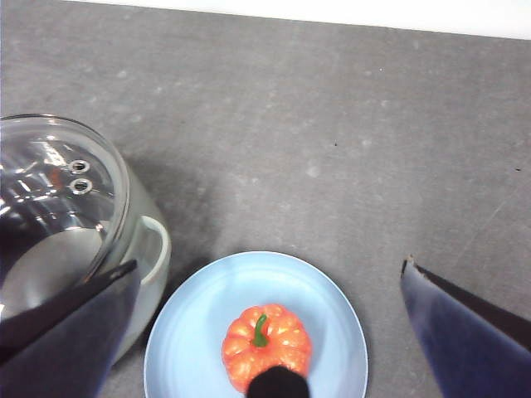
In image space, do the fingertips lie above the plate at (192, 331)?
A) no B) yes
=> B
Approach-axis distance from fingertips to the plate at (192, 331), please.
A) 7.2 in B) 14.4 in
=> A
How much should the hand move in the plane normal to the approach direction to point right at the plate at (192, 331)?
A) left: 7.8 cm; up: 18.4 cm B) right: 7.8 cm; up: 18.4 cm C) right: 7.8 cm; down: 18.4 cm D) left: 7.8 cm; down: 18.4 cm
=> D
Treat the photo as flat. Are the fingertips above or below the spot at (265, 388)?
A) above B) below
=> A
